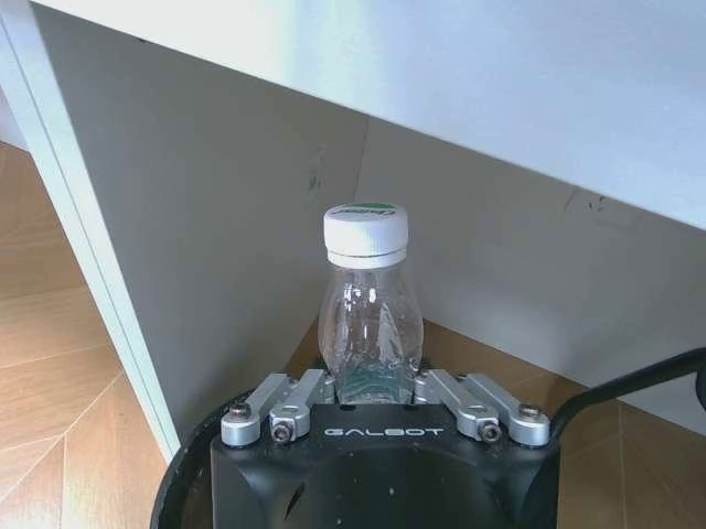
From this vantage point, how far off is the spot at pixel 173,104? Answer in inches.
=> about 9.9 inches
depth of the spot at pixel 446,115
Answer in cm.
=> about 9.6 centimeters
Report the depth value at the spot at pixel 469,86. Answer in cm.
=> about 9.1 centimeters
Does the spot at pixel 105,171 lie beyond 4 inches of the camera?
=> yep
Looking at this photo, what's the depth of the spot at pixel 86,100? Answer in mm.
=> about 196 millimeters
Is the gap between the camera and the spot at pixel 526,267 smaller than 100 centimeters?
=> yep
